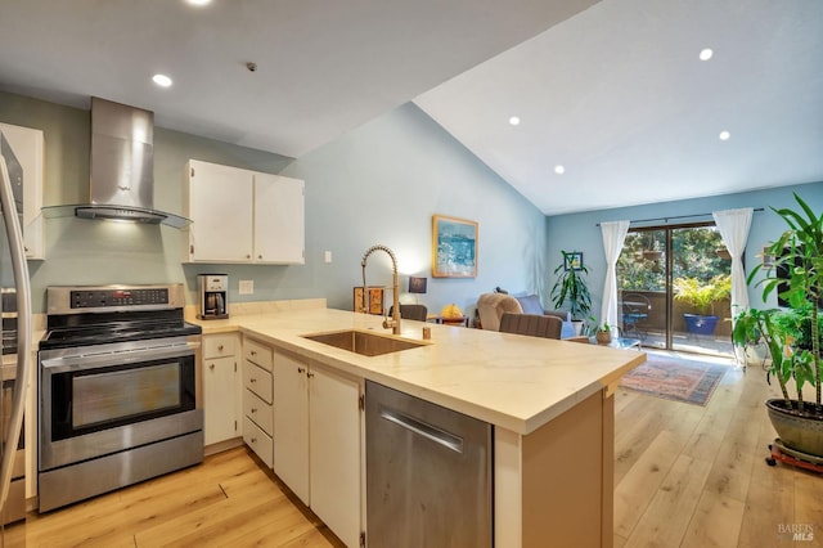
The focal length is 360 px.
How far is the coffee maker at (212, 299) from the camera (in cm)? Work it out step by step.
Opposite edges: (213, 273), (213, 318)
Physical span ≈ 34.3 cm
Span in pixels = 318 − 273 = 45 px
Distance = focal length × physical span ÷ span in pixels = 360 × 34.3 ÷ 45 = 274.4 cm
